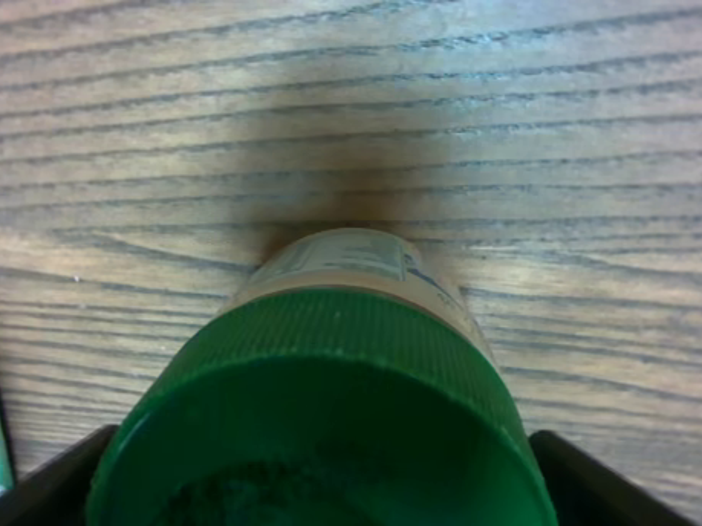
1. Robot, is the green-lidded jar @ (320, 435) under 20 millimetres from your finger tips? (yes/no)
no
